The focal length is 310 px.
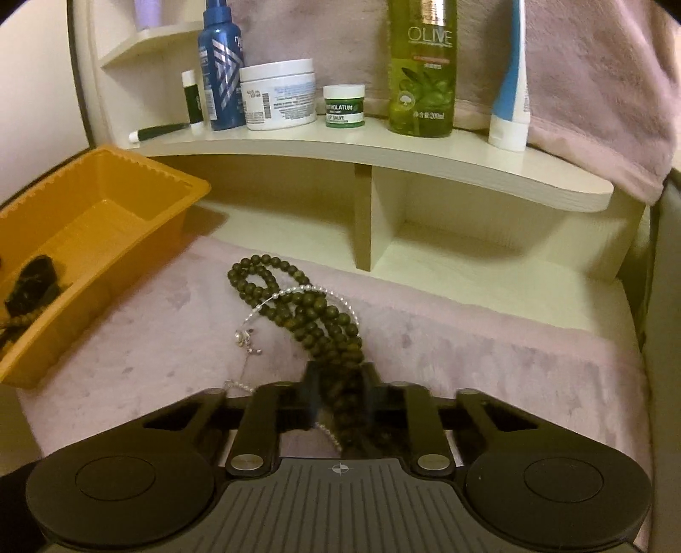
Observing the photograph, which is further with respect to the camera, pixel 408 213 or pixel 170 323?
pixel 408 213

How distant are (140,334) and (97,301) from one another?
0.06 meters

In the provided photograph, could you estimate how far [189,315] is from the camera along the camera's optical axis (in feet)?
0.70

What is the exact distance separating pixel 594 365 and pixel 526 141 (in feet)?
0.53

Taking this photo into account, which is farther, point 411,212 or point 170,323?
point 411,212

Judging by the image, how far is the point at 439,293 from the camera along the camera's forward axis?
22.6 cm

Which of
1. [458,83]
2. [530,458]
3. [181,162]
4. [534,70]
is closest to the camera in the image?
[530,458]

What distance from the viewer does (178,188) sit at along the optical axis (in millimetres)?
266

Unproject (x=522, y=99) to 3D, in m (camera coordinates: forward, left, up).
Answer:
(0.151, -0.119, 0.126)

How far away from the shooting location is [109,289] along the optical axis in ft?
0.70

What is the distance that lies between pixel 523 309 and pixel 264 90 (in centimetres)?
26.2

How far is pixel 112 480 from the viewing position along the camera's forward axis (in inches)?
1.61

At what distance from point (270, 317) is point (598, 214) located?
0.29 meters

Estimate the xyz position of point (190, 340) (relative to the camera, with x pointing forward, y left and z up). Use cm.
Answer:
(19.6, 10.2, -3.2)

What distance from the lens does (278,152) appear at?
214mm

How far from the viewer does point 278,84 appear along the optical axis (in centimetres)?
20.5

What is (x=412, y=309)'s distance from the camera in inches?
8.26

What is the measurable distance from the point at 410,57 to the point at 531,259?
0.674 ft

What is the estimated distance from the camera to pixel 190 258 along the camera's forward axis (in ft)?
0.88

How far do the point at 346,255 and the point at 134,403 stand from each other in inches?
7.96

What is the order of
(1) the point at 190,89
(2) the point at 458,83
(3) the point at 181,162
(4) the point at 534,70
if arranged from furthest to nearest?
(3) the point at 181,162 > (1) the point at 190,89 > (2) the point at 458,83 > (4) the point at 534,70

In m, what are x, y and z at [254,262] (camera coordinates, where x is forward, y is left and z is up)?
(0.238, 0.067, 0.024)

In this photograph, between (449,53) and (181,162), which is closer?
(449,53)
